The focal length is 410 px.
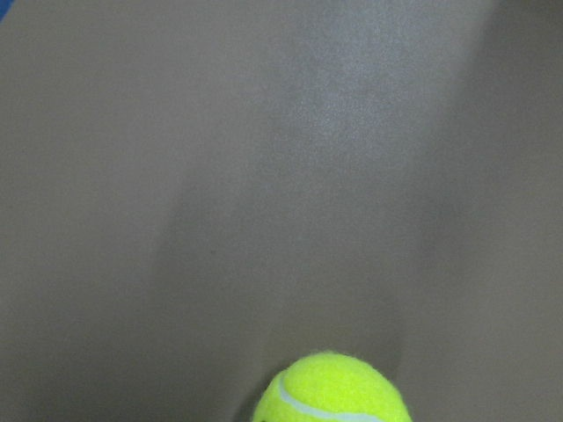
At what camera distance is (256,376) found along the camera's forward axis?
0.205 m

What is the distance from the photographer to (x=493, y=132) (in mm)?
230

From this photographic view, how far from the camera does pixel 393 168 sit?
222 mm

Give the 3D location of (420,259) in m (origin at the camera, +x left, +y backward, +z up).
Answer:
(-0.075, -0.219, -0.027)

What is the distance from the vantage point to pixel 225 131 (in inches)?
8.43

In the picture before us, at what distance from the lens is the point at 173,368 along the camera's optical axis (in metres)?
0.201

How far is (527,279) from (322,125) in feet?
0.466

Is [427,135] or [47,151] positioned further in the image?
[427,135]

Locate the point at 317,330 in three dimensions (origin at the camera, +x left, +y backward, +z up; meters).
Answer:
(-0.018, -0.210, -0.062)

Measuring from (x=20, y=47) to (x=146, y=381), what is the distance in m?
0.181

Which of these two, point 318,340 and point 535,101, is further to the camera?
point 535,101

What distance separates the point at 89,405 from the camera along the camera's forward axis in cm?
19.6

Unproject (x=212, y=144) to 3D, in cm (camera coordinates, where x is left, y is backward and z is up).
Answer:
(3.6, -21.3, 3.4)

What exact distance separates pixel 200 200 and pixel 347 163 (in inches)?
3.19

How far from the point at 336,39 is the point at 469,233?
0.130 meters

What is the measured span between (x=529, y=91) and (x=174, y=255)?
22.0 centimetres

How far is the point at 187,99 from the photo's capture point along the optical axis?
214 mm

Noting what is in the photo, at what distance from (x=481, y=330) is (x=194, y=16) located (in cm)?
22.9

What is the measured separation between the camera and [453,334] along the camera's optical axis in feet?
0.713

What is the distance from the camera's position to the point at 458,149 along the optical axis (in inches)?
8.93
